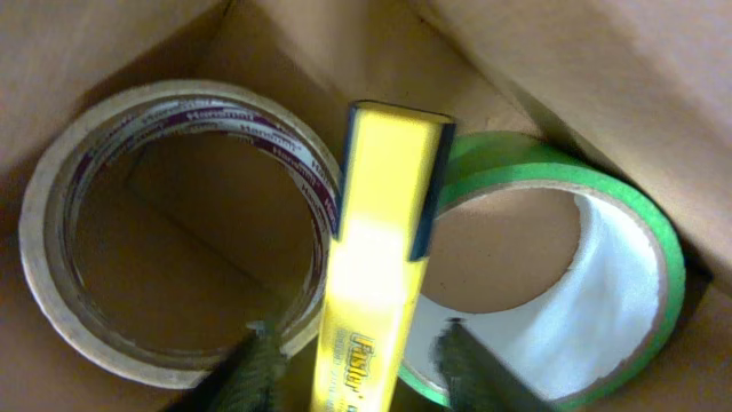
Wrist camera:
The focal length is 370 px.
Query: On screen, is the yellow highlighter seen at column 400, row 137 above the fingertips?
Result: Yes.
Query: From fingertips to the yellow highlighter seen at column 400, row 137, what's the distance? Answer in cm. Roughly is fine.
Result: 5 centimetres.
